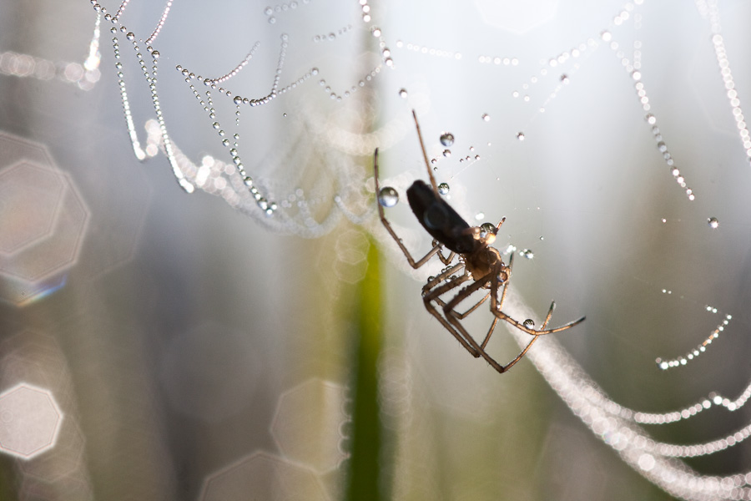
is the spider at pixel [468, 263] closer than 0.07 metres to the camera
yes
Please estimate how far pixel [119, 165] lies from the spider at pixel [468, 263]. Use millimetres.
26 millimetres
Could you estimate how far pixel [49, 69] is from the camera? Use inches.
1.4 inches
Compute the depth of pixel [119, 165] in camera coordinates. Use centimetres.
3.9 centimetres
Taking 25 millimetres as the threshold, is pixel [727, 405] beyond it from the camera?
yes
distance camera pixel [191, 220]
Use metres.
0.043 metres
